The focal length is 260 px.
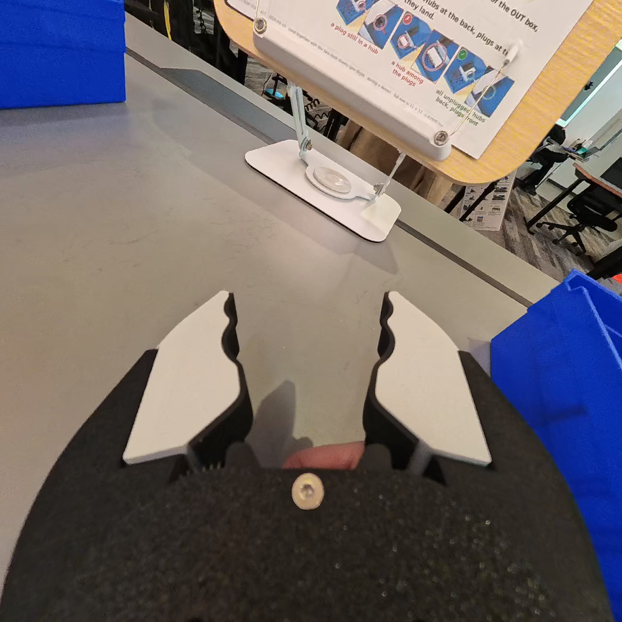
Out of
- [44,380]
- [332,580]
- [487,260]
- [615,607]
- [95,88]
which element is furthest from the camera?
[487,260]

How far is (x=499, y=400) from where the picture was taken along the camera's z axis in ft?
0.235

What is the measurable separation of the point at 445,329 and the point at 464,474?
0.261 metres

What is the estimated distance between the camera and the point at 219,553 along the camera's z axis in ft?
0.137

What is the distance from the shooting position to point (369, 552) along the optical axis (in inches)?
1.65

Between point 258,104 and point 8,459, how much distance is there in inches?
24.08

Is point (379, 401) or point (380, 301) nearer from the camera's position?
point (379, 401)

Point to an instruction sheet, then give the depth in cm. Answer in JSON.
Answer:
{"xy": [420, 50], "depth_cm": 23.2}

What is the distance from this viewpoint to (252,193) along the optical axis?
0.314 meters

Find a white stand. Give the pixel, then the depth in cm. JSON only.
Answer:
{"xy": [323, 188], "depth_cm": 37.2}

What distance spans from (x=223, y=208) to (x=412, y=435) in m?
0.281

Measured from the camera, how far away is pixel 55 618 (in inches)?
1.42

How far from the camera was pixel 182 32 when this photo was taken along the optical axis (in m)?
1.064

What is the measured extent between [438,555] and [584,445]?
6.83 inches

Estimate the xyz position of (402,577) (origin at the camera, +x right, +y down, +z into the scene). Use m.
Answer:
(0.014, 0.040, 0.040)

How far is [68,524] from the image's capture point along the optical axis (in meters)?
0.048

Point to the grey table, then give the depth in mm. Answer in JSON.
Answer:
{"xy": [134, 219], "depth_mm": 224}

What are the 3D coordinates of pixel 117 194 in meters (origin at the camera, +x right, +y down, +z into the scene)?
(-0.174, -0.105, 0.235)

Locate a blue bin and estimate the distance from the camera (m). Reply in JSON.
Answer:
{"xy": [565, 370], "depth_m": 0.184}

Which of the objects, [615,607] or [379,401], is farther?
[615,607]

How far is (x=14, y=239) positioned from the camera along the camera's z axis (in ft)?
0.578
